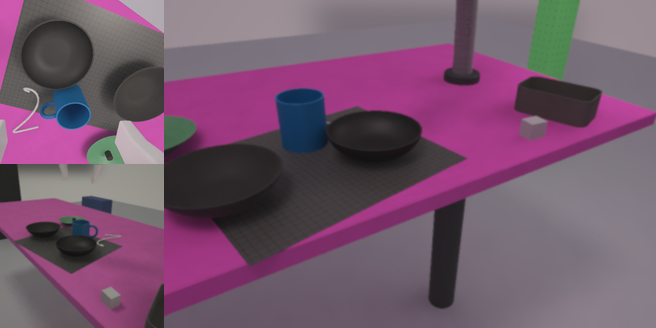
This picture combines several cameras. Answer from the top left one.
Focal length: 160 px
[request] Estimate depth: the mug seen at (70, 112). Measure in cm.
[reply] About 41.5cm
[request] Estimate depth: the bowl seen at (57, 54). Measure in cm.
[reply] About 35.6cm
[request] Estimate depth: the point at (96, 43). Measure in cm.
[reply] About 37.0cm
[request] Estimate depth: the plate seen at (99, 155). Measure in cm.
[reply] About 55.8cm
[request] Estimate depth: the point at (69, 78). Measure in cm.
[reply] About 37.3cm
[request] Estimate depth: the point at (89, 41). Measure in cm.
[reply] About 32.7cm
